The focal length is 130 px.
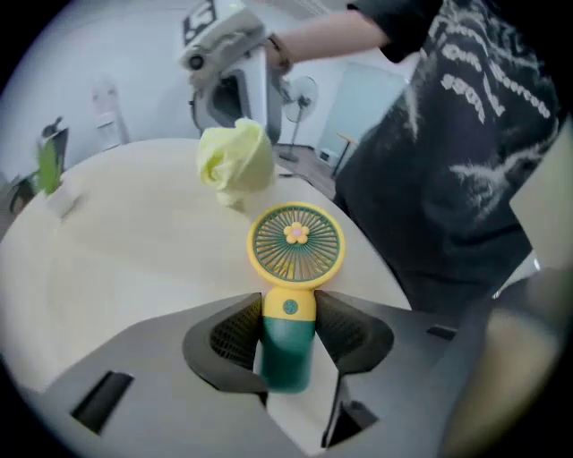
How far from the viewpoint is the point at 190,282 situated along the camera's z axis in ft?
0.320

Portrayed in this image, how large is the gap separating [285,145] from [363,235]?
2786 mm

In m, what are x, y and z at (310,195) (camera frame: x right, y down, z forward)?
(0.043, -0.059, 0.238)

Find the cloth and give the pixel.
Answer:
(235,161)

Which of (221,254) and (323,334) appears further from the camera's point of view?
(221,254)

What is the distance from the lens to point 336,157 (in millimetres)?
2195

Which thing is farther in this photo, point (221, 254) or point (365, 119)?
point (365, 119)

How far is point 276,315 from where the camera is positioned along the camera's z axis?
0.256 feet

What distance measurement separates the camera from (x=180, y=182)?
16.9 cm

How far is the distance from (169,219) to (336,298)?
0.593 ft

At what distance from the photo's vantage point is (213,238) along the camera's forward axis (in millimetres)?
132

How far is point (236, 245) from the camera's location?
135 millimetres

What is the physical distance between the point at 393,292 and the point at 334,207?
169 mm

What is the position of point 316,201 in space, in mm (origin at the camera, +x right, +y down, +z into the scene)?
(53, -46, 231)

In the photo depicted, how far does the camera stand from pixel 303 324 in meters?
0.075

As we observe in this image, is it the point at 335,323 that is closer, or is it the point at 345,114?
the point at 335,323

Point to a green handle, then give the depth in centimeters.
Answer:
(289,350), 6.7 centimeters

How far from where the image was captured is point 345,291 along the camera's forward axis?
0.440 feet

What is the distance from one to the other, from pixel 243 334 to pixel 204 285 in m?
0.060
